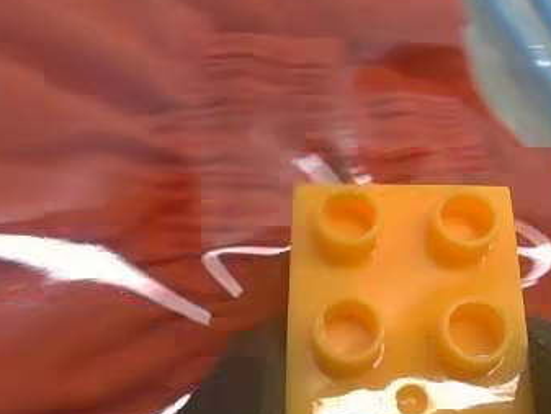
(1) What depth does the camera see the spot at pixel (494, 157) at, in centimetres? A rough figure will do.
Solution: about 12 cm
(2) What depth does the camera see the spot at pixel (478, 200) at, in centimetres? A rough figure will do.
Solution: about 9 cm
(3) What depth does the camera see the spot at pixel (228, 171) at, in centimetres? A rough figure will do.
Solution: about 11 cm
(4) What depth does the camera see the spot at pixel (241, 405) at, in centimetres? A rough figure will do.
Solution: about 7 cm
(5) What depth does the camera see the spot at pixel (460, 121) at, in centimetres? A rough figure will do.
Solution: about 12 cm
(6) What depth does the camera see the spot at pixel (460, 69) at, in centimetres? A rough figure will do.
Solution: about 13 cm
